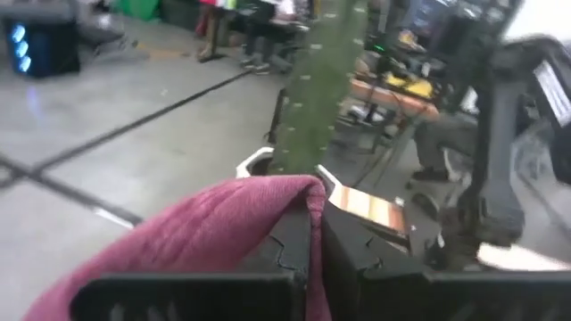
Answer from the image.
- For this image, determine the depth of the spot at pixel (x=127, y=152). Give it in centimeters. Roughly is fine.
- 196 centimeters.
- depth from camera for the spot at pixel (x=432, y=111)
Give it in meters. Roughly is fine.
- 1.52 meters.
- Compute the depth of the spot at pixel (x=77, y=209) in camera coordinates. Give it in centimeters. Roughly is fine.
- 146 centimeters.
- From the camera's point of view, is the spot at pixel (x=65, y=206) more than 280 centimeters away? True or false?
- False.
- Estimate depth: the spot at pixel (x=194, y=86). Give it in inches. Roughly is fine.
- 127 inches.
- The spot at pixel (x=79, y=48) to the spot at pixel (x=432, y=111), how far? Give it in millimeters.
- 3394 millimeters.
